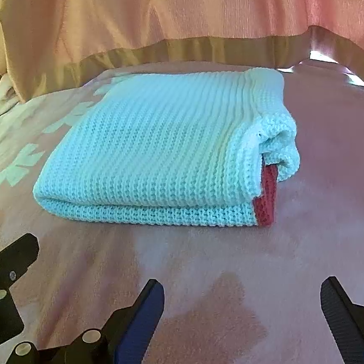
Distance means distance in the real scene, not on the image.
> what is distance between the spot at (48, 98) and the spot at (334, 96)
Just about 24.1 in.
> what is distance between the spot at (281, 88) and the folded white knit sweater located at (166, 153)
Just about 6.7 in.
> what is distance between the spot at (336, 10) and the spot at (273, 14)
Just about 5.0 in.
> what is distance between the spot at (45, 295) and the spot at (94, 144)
Just about 5.5 in.
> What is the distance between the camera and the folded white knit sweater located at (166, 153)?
Roughly 8.1 in from the viewpoint.
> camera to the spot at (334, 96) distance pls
Depth: 14.7 in.
